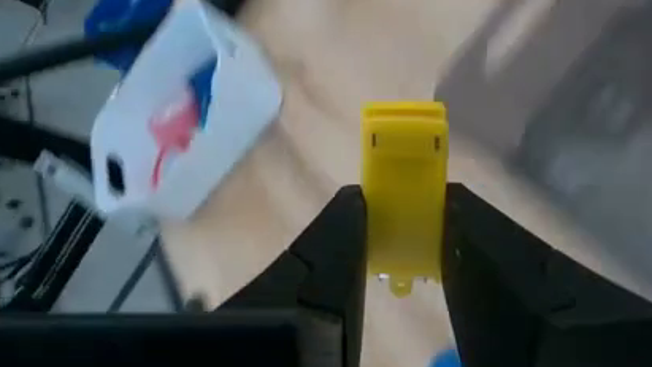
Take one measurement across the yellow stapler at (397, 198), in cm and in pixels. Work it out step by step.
Physical size ≈ 1.5 cm
Edge pixels: (364, 198), (444, 198)
Apparent size = 444 − 364 = 80 px
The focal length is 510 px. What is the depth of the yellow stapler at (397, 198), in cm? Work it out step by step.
Depth = focal length × physical size ÷ apparent size = 510 × 1.5 ÷ 80 = 9.6 cm
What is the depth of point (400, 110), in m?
0.099
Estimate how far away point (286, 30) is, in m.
0.518
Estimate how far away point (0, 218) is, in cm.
333.6
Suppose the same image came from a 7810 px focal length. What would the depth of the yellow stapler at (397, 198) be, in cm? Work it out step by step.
Depth = focal length × physical size ÷ apparent size = 7810 × 1.5 ÷ 80 = 146.4 cm
